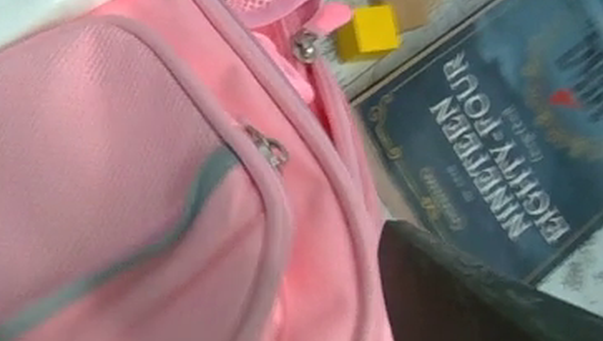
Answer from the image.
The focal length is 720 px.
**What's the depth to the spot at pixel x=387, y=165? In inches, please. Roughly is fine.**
It's roughly 16 in from the lens.

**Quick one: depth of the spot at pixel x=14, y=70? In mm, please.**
Roughly 219 mm from the viewpoint.

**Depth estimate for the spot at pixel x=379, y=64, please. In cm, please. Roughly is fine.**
Looks like 43 cm.

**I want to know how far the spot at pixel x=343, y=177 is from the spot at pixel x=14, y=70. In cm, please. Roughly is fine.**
I'd say 11 cm.

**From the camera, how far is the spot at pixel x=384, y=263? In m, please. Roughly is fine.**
Somewhere near 0.15 m.

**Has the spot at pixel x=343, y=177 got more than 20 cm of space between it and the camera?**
Yes.

